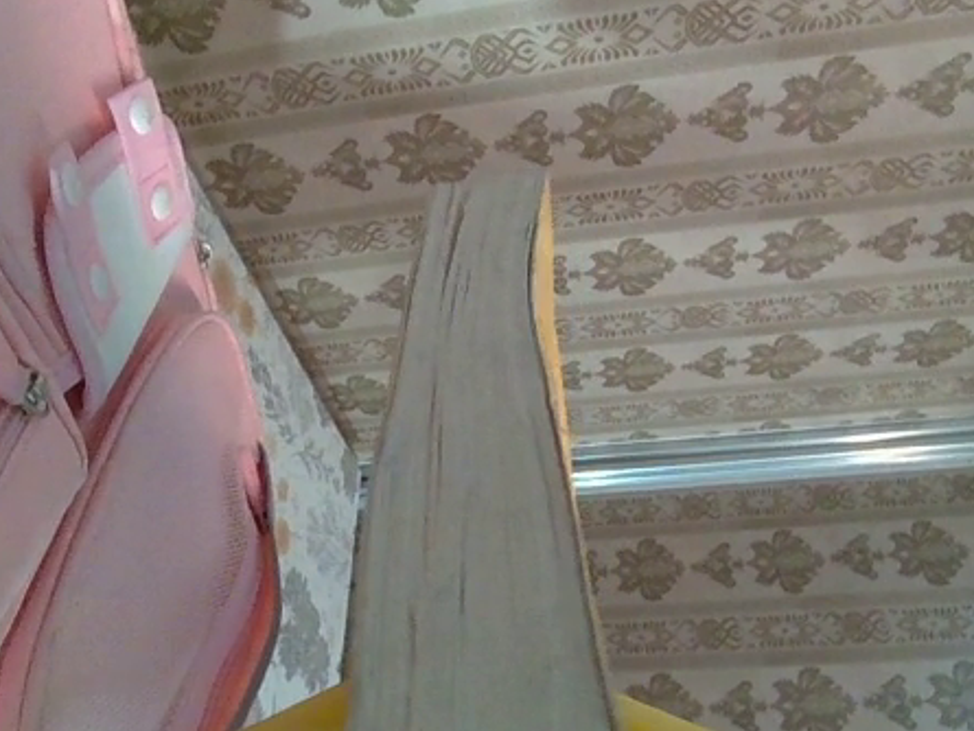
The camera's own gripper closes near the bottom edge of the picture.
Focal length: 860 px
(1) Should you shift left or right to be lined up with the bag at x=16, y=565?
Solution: left
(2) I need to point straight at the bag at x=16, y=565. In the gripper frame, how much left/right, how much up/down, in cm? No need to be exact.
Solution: 11 centimeters left, 5 centimeters down
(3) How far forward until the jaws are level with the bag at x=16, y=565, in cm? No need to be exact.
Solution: 10 centimeters
